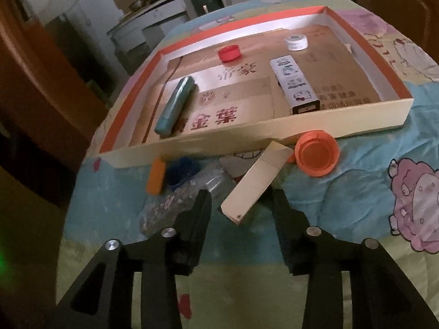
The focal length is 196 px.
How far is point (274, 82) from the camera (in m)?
0.189
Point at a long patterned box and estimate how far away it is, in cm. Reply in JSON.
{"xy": [294, 84], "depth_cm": 16.3}
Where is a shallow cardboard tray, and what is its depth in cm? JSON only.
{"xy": [278, 133], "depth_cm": 13.2}
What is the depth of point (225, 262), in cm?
10.9
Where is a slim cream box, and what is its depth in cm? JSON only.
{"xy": [257, 183], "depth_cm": 11.7}
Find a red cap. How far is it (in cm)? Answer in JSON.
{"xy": [229, 53], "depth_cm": 23.1}
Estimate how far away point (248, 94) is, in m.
0.191
